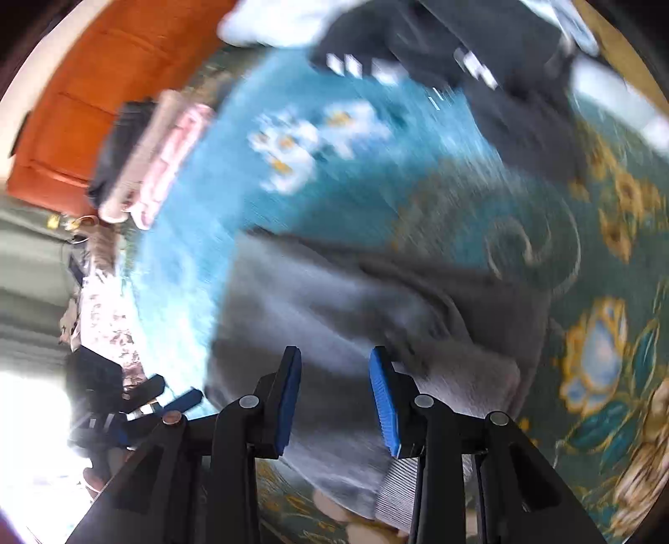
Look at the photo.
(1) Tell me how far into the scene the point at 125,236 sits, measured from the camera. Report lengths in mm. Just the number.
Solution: 553
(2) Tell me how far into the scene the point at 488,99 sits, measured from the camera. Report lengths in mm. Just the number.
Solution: 139
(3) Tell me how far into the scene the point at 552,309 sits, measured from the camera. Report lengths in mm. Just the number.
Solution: 132
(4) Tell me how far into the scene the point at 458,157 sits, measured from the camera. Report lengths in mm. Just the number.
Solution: 181
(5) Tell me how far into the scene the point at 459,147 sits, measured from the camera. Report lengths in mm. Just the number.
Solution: 180
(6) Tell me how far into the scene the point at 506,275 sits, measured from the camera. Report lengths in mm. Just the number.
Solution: 154
